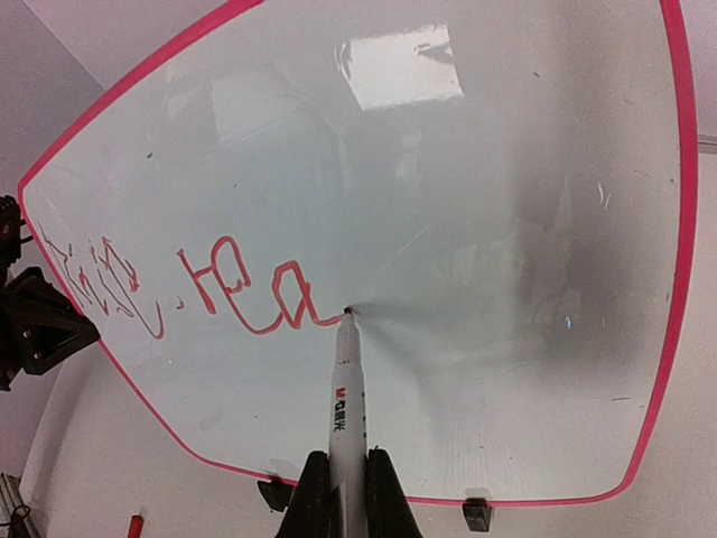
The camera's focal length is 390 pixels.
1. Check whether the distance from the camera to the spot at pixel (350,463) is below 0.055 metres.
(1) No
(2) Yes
(1)
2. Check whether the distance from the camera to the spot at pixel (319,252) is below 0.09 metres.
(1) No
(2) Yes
(1)
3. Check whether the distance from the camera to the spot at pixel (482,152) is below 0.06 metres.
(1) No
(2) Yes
(1)
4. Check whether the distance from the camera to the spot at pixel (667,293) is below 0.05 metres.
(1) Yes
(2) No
(2)
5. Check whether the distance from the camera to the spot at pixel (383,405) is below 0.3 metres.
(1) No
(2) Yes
(2)
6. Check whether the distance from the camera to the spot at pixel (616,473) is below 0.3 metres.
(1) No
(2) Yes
(2)
